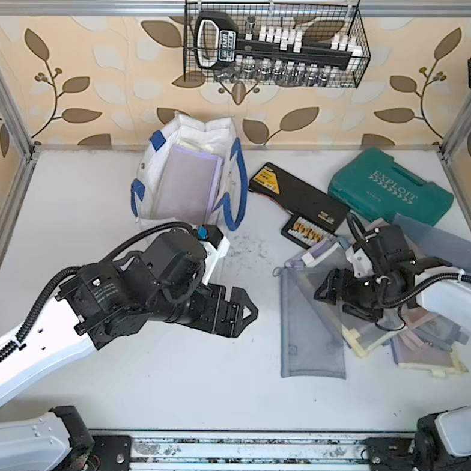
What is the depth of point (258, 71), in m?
0.909
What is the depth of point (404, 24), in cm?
98.4
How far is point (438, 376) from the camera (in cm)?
83.3
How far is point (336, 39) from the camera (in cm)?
83.0
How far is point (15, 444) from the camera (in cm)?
55.5
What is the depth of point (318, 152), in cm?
122.3
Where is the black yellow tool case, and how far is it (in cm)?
(315, 215), 106.2 cm
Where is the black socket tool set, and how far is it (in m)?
(225, 45), 0.864 m
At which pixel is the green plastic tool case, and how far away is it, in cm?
(372, 182), 109.2 cm
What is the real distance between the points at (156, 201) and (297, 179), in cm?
40.0
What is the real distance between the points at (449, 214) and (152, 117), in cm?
78.6
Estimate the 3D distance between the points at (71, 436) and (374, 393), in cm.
54.5
